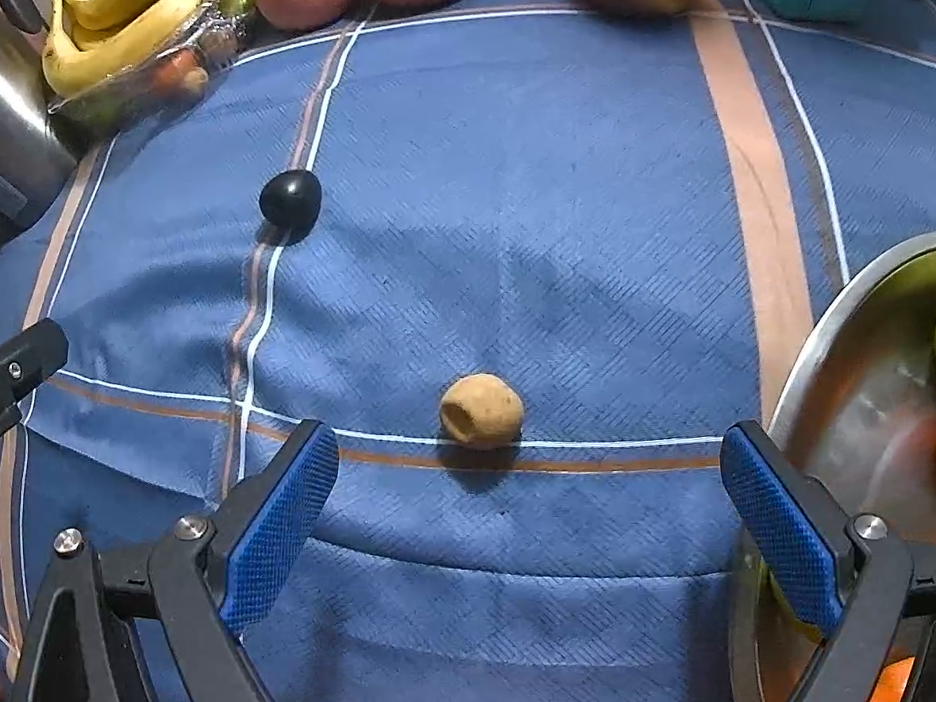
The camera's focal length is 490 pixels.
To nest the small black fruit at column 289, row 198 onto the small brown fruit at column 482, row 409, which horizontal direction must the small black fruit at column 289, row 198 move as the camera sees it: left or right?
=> Right.
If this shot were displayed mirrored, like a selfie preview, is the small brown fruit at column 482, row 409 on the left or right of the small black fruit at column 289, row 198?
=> Left.
